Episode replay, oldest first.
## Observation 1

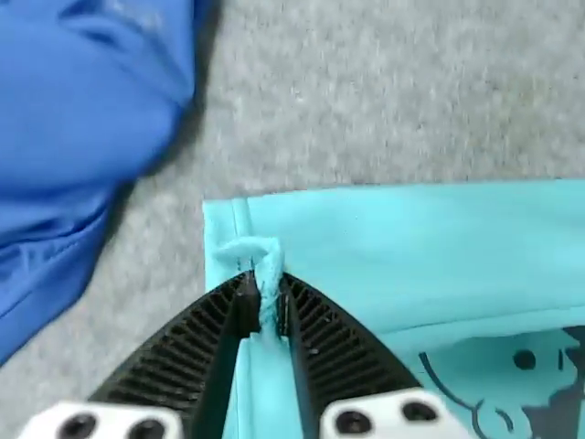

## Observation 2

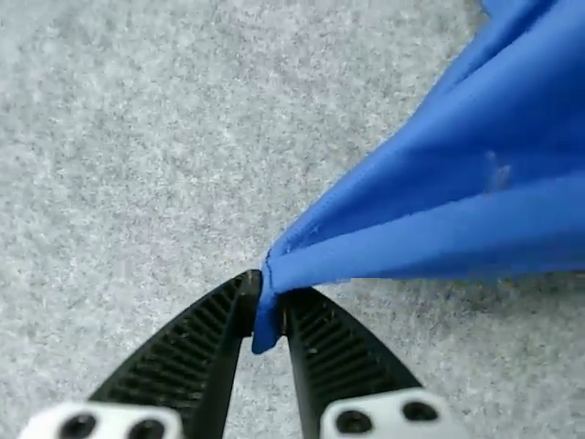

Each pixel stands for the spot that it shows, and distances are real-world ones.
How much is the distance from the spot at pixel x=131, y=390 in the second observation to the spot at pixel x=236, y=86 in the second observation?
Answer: ~13.8 centimeters.
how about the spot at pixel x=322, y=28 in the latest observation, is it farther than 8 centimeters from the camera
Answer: Yes.
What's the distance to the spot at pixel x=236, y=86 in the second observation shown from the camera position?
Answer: ~18.4 centimeters.
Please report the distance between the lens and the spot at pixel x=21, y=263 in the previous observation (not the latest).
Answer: ~19.8 centimeters.
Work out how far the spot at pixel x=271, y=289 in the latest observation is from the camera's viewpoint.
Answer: ~11.9 centimeters.
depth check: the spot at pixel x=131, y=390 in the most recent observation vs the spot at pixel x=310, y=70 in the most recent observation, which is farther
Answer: The spot at pixel x=310, y=70 in the most recent observation.
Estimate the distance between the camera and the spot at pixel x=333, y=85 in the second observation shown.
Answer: ~17.4 centimeters.
